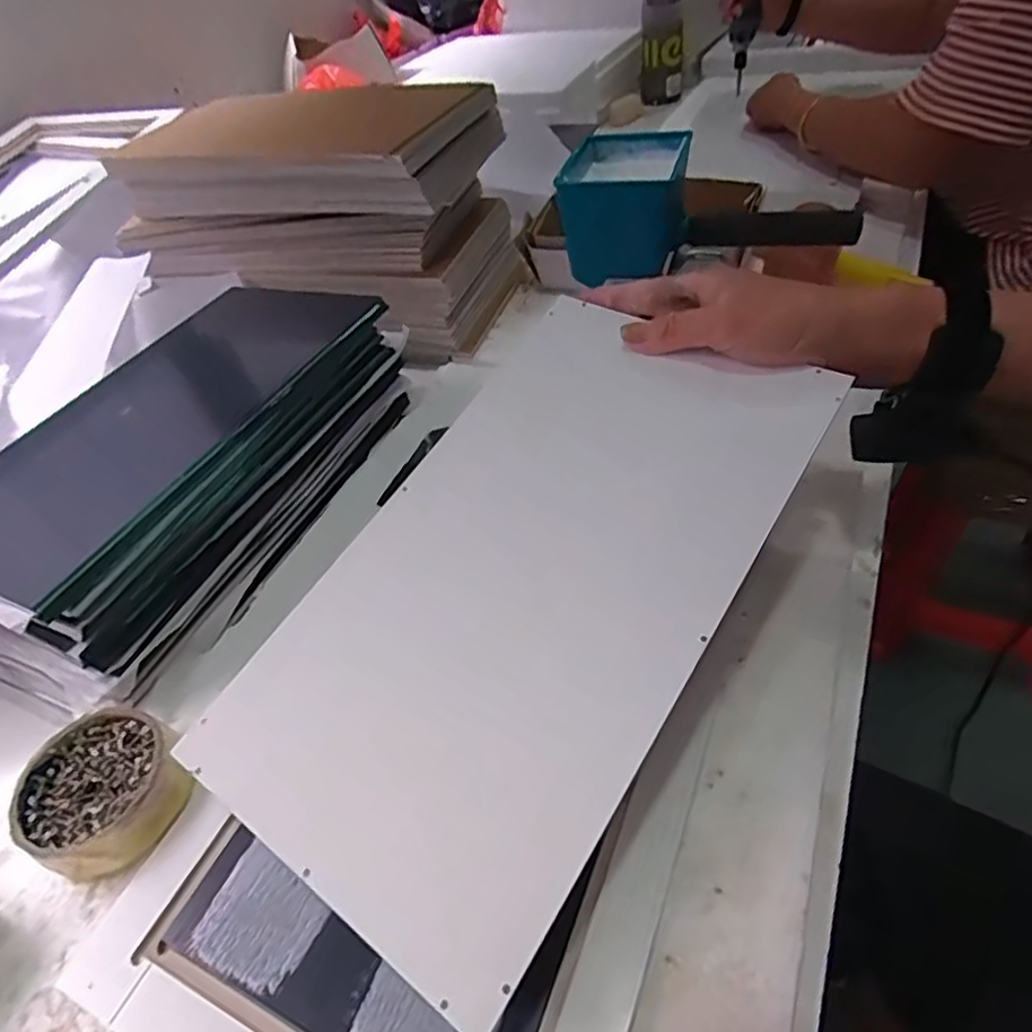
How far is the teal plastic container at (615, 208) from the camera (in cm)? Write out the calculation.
Edges: (623, 132), (623, 280)
True size ≈ 12.4 cm
Apparent size = 280 - 132 = 148 px
Focal length ≈ 660 px
Depth = focal length * true size / apparent size = 660 * 12.4 / 148 = 55.3 cm
